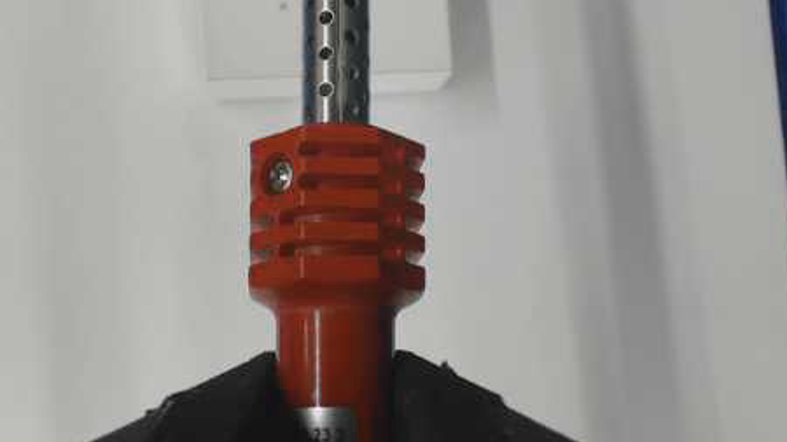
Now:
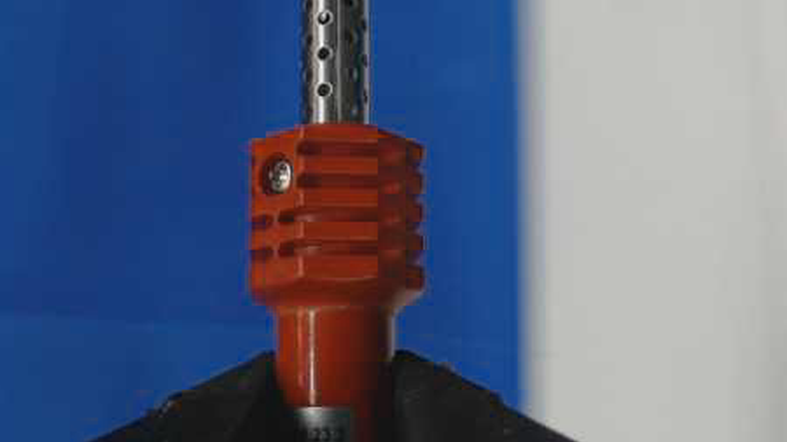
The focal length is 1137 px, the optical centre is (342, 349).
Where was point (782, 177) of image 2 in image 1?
out of view
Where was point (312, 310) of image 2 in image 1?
moved
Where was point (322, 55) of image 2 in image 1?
moved
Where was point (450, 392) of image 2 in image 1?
on the gripper
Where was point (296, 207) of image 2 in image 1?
moved
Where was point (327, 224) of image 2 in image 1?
moved
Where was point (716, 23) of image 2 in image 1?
out of view
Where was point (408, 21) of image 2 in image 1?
out of view
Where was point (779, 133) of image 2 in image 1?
out of view
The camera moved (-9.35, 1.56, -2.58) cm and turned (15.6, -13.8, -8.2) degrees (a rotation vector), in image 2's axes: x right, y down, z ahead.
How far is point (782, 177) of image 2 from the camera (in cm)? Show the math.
Same point in image 1: out of view, so can't triangulate
Estimated depth ≈ 31.6 cm
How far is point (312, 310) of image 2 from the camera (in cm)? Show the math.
Same point in image 1: it moved, so can't triangulate
Estimated depth ≈ 15.1 cm
